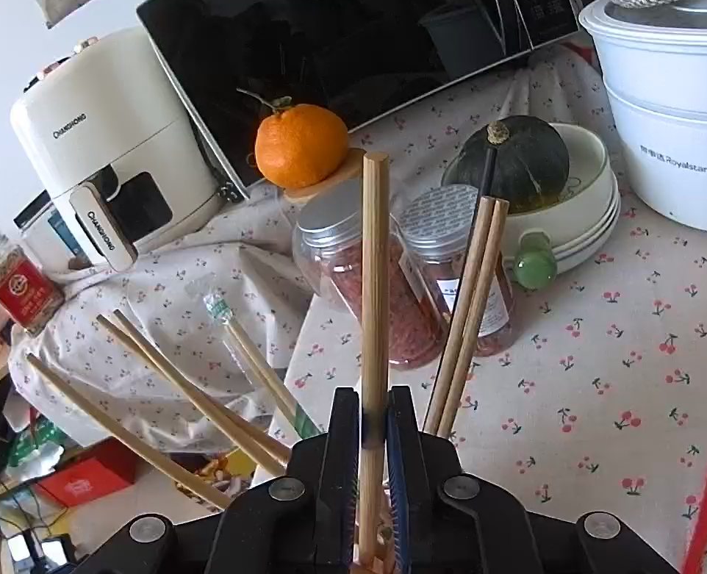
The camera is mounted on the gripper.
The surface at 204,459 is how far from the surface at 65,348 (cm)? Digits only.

26.8

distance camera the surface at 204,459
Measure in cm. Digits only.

63.8

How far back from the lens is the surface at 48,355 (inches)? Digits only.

21.7

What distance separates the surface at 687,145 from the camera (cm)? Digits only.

25.0

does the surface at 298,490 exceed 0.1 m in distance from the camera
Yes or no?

no

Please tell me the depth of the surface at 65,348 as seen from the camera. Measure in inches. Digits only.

21.7

